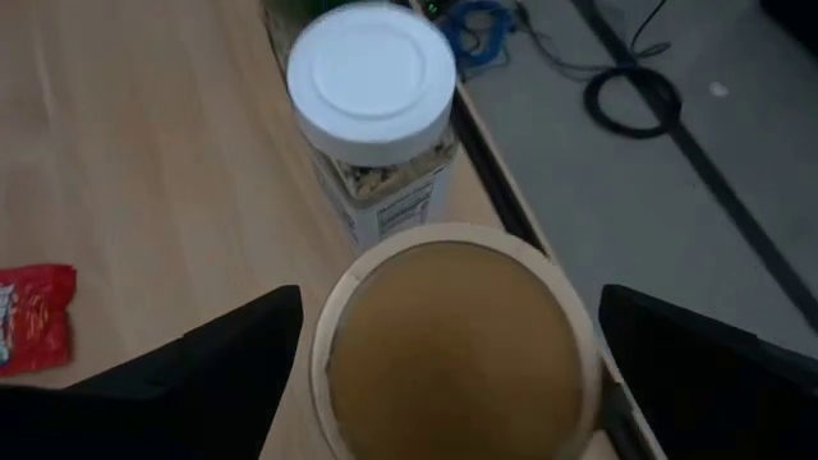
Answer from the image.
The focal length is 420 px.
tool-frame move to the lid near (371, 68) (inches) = 0.9 to the left; 2.3 up; 0.9 forward
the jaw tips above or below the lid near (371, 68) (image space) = below
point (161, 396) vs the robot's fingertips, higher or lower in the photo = lower
